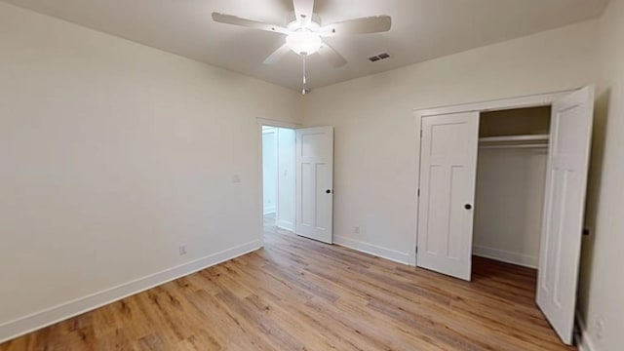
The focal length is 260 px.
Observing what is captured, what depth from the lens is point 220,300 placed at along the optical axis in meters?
2.73

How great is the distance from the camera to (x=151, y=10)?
7.20ft

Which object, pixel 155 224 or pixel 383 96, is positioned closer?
pixel 155 224

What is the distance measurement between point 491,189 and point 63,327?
17.0 feet

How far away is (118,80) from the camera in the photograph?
2.68 m

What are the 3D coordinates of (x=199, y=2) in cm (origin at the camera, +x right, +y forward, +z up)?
(-90, 208, 138)

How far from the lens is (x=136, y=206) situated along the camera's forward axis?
287cm

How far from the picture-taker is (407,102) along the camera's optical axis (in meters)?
3.52

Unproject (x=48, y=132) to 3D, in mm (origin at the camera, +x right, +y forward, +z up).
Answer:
(-2337, 2301, 384)

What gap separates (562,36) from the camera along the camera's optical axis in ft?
8.13

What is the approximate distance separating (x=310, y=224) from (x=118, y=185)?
294 centimetres

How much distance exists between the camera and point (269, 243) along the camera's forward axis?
4.50 metres

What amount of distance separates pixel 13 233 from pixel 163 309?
1.39 m

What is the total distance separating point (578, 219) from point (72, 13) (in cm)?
445

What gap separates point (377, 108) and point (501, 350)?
298cm

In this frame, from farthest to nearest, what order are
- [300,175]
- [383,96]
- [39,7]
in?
[300,175], [383,96], [39,7]

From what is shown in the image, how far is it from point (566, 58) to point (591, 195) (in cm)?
134

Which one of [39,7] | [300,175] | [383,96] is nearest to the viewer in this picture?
[39,7]

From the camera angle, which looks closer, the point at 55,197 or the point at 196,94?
the point at 55,197

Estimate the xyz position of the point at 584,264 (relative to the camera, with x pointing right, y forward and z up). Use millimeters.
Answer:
(2280, 2172, -746)

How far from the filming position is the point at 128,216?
2814mm

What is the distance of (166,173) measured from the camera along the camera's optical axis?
10.2 feet

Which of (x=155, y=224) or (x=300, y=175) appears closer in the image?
(x=155, y=224)
